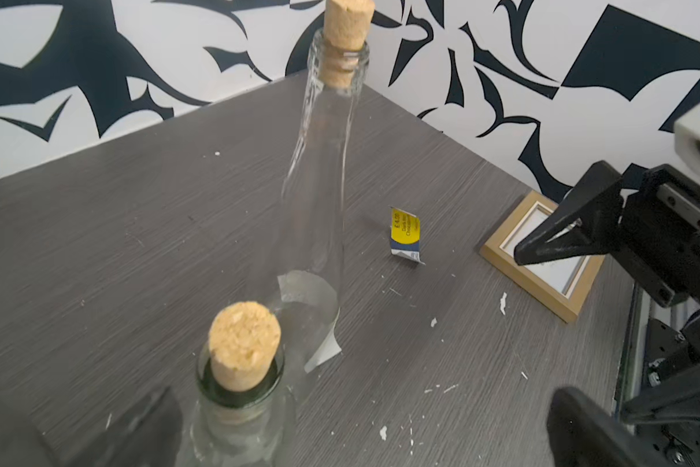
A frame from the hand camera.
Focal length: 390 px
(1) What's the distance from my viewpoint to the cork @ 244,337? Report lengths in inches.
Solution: ~5 in.
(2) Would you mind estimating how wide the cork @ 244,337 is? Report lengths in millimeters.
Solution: ~21 mm.
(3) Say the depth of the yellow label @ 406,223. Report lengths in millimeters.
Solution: ~550 mm.
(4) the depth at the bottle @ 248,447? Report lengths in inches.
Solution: ~6 in.
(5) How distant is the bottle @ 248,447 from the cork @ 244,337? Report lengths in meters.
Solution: ~0.05 m.
